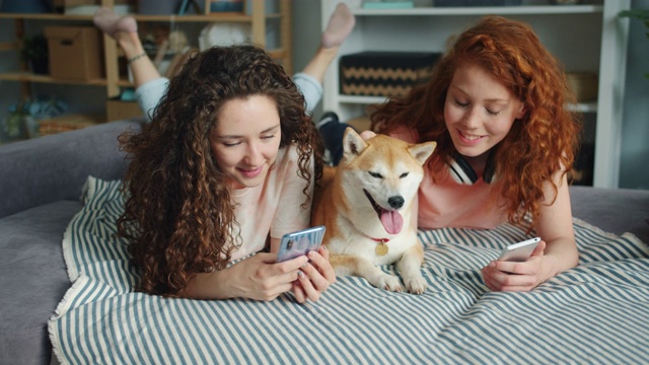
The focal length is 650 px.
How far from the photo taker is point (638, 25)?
2.73 meters

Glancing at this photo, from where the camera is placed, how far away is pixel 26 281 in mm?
1355

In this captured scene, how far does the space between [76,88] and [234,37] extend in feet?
4.16

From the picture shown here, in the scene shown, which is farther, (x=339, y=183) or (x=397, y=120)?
(x=397, y=120)

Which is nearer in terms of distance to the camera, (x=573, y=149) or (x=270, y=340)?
(x=270, y=340)

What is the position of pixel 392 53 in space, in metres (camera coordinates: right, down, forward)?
(0.32, -0.61, 3.09)

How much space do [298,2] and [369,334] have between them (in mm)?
2586

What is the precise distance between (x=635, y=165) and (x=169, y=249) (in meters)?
2.32

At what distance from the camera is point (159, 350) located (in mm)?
1118

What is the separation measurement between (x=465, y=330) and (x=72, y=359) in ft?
2.32

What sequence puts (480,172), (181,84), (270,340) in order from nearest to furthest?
(270,340)
(181,84)
(480,172)

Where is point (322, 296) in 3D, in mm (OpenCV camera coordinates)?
(-3, 226, 1298)

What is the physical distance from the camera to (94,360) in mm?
1141

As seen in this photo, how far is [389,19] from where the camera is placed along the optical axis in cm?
321

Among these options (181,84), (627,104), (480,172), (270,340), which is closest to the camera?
(270,340)

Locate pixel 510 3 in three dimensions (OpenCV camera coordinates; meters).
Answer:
(0.77, -0.74, 2.72)

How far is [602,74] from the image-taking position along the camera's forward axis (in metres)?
2.56

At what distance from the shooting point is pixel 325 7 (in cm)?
290

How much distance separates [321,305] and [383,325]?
144mm

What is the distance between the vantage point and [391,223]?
4.46ft

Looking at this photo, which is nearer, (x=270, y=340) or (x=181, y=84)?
(x=270, y=340)

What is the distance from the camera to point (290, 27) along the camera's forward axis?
3422mm

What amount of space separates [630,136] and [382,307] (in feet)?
6.85
